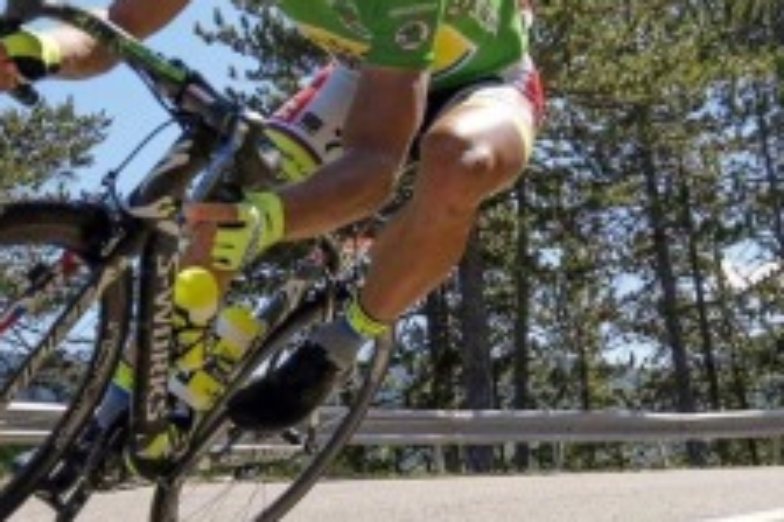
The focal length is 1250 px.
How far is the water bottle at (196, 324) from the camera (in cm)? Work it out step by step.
Endpoints: (200, 266), (185, 370)
Real size ≈ 25.9 cm
Size in the image = √((200 - 185)² + (370 - 266)²) = 105 px
Depth = focal length × real size / size in the image = 1250 × 25.9 / 105 = 308.3 cm
